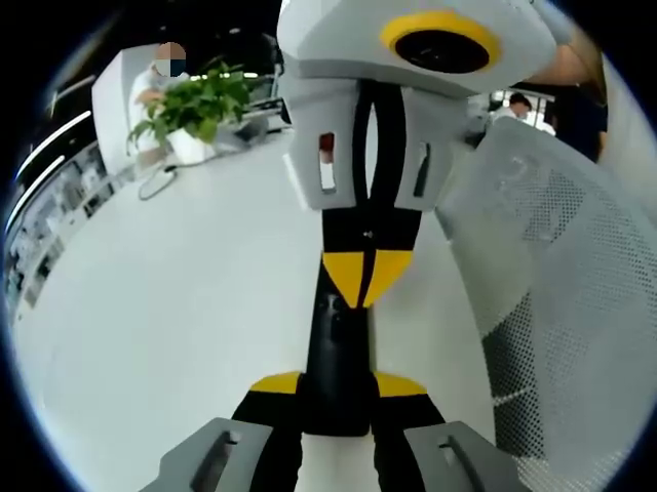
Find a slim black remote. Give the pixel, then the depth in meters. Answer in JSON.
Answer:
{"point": [334, 343], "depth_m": 0.13}
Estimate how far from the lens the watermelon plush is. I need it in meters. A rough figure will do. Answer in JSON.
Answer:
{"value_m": null}
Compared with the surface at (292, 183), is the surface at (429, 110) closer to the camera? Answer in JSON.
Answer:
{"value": true}
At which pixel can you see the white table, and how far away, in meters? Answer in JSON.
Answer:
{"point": [154, 308], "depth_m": 0.16}
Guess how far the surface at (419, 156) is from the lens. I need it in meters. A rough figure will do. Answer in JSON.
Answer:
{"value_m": 0.09}
